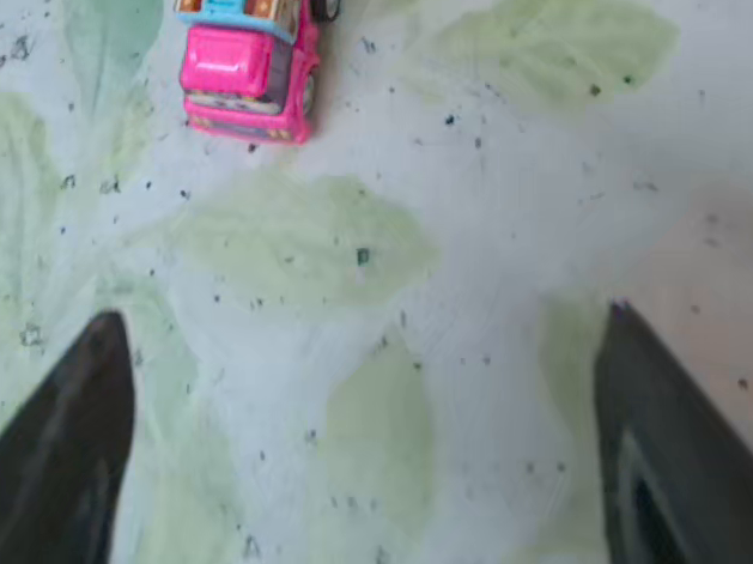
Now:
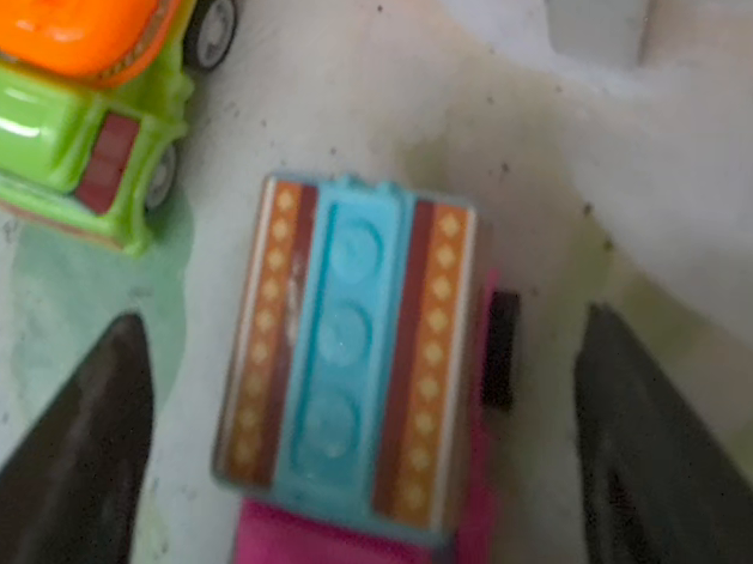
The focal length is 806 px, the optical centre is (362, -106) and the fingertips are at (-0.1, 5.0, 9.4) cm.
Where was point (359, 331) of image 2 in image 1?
out of view
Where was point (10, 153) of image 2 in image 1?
out of view
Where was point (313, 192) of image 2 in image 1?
out of view
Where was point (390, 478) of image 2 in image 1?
[252, 0]
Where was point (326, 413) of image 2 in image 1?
out of view
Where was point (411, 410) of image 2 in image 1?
out of view
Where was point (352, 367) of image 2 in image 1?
out of view
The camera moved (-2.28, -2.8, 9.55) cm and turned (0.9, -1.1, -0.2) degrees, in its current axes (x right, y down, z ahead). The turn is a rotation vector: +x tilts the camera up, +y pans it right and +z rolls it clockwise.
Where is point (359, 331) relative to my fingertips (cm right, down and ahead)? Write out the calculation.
In image 1: out of view, so can't triangulate
Depth ~ 8.2 cm
Right of the camera ~ 0.0 cm
Down from the camera ~ 4.2 cm
Offset = (right, down, depth) - fingertips = (0.0, 4.2, 8.2) - (-0.1, 5.0, 9.4) = (0.1, -0.8, -1.2) cm
Is that point where the fingertips would close? maybe
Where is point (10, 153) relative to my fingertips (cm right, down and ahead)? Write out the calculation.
In image 1: out of view, so can't triangulate
Depth ~ 10.5 cm
Right of the camera ~ -4.6 cm
Down from the camera ~ 3.1 cm
Offset = (right, down, depth) - fingertips = (-4.6, 3.1, 10.5) - (-0.1, 5.0, 9.4) = (-4.5, -1.9, 1.1) cm
Is that point where the fingertips would close? no
